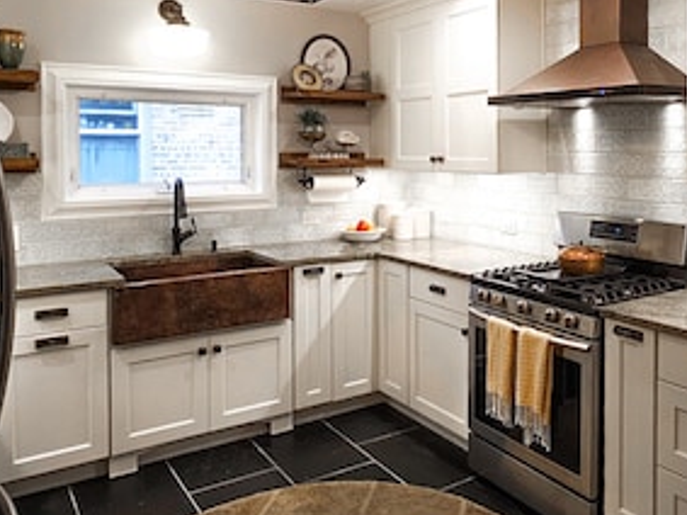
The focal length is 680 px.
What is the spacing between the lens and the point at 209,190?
416cm

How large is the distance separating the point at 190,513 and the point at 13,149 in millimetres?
1948

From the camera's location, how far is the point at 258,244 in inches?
168

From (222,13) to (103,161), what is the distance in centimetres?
108

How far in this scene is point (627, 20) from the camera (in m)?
2.77

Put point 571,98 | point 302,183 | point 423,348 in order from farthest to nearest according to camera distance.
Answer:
point 302,183, point 423,348, point 571,98

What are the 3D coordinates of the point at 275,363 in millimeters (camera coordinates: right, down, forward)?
(-321, 529, 3761)

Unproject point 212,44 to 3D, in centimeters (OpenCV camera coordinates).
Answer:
(-74, -126, 401)

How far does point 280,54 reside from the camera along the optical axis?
4200 mm

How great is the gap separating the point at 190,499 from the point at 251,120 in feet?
6.96

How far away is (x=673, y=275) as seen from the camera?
2825 mm

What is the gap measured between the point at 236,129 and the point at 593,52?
7.38 ft

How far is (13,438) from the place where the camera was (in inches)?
129

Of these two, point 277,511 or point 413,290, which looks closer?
point 277,511

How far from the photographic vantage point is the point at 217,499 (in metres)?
3.21

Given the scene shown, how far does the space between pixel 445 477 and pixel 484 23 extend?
2236 mm

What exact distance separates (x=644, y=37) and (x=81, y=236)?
9.91 ft

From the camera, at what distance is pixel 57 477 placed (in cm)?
344

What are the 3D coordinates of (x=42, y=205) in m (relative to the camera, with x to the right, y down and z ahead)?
(-1.50, -0.30, 3.75)

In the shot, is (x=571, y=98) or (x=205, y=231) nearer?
(x=571, y=98)

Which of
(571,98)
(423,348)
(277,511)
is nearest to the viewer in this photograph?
(277,511)

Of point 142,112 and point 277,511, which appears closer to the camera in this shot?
point 277,511

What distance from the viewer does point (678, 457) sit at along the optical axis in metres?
2.26
